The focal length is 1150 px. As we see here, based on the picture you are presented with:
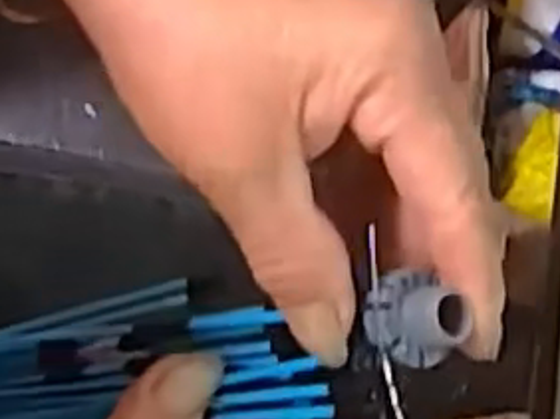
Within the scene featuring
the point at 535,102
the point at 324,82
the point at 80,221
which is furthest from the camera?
the point at 535,102

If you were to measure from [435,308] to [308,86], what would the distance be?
0.205ft

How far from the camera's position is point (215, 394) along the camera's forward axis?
315mm

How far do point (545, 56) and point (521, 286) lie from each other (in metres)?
0.210

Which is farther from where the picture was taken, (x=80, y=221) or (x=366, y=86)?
(x=80, y=221)

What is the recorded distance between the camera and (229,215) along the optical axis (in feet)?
0.906

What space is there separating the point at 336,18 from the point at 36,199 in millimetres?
279

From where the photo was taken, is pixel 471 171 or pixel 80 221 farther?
pixel 80 221

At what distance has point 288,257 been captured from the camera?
0.911ft

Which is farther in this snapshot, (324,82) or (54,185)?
(54,185)

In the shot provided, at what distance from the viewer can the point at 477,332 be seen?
281 millimetres

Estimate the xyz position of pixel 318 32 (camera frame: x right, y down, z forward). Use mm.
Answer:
(9, -40, 262)

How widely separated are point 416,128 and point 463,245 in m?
0.032

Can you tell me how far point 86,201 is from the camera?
0.515 m

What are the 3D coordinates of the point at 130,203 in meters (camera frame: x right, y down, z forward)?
(-0.069, -0.003, 0.522)

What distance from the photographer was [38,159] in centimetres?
53.2

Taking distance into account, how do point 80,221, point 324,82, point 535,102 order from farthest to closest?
1. point 535,102
2. point 80,221
3. point 324,82

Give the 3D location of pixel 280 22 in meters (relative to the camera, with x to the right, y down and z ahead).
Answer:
(0.000, -0.043, 0.263)

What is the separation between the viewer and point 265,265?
27.9 centimetres

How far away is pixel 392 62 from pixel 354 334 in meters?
0.068

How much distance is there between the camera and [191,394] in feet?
1.021

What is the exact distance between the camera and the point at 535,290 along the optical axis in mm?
1080
